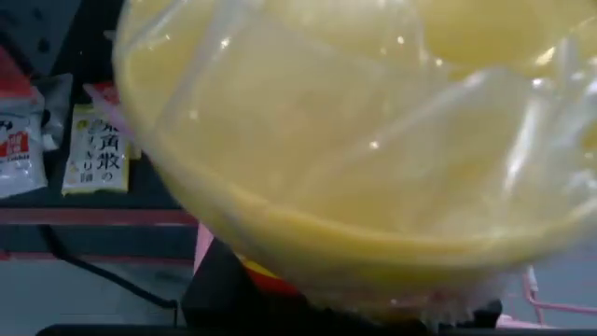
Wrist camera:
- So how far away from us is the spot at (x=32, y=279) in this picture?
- 1031 millimetres
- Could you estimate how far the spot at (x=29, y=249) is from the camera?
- 995 millimetres
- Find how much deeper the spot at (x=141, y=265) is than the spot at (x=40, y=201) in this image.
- 410 millimetres
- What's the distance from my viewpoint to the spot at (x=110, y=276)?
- 1003 millimetres
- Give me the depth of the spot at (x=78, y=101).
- 648 millimetres
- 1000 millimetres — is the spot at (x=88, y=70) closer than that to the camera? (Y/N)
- Y
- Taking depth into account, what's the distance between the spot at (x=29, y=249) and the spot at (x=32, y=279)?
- 116 millimetres
